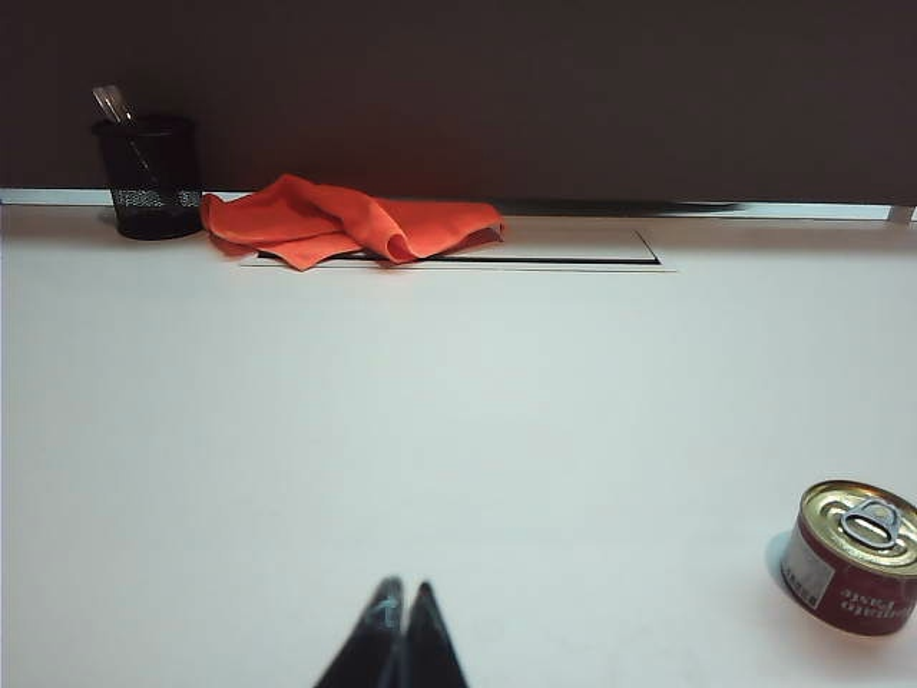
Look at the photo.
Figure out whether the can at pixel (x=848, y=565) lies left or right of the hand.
right
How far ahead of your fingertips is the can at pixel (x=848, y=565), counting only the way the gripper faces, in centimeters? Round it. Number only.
12
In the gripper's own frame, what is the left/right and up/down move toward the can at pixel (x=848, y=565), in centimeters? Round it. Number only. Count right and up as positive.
16, -12
